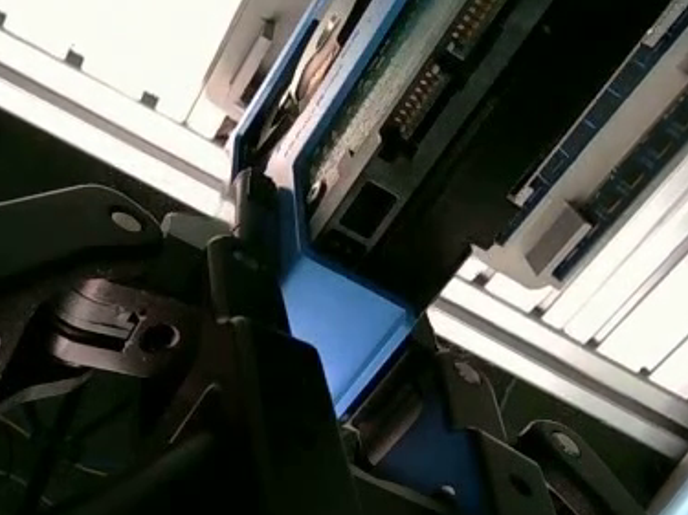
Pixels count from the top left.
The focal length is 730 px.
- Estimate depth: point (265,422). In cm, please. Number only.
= 8.0
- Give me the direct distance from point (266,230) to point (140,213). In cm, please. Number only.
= 3.4
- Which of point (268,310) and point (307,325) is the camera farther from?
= point (307,325)
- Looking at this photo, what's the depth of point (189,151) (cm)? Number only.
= 36.3
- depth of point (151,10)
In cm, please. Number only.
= 33.2
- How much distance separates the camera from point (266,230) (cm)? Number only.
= 14.1
